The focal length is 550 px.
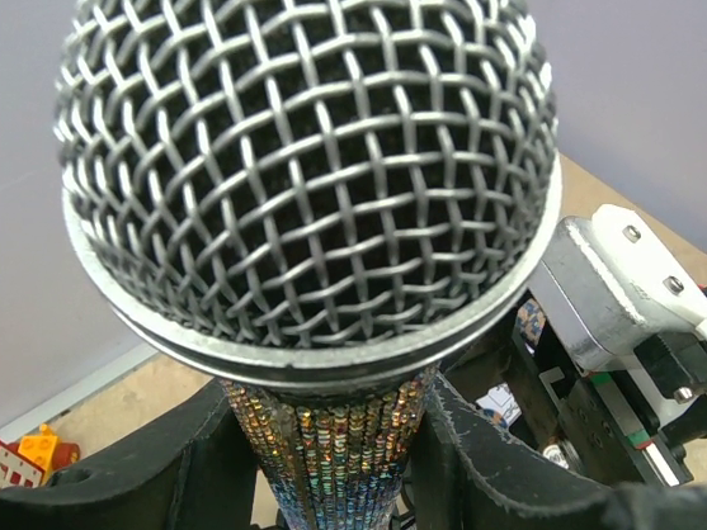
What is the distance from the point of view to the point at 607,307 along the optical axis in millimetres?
142

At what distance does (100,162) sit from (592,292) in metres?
0.130

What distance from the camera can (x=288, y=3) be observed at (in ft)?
0.158

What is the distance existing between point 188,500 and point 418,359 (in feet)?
0.126

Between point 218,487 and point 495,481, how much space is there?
44 mm

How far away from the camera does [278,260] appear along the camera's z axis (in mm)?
51

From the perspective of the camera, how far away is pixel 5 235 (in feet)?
1.429

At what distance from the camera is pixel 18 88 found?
378 millimetres

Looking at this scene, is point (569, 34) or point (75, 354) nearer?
point (75, 354)

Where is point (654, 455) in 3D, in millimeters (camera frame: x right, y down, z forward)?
(97, 61, 170)

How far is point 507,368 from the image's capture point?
0.248 m

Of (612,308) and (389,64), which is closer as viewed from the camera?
(389,64)

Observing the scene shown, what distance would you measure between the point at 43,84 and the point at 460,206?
1.379 feet

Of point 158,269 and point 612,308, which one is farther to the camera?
point 612,308

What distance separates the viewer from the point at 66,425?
0.543 meters

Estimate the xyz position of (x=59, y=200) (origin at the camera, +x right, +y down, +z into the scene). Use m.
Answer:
(-0.240, -0.052, 0.448)

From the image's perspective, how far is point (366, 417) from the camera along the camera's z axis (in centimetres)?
8.2

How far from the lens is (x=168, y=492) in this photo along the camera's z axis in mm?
69

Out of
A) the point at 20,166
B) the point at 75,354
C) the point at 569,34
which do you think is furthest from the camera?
the point at 569,34

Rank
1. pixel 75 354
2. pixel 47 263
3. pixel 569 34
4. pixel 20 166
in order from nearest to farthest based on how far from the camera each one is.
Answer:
pixel 20 166
pixel 47 263
pixel 75 354
pixel 569 34

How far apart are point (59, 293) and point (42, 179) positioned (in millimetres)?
124

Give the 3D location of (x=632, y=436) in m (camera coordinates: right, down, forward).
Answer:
(0.091, 0.056, 0.174)

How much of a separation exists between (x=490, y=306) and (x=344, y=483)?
60 mm
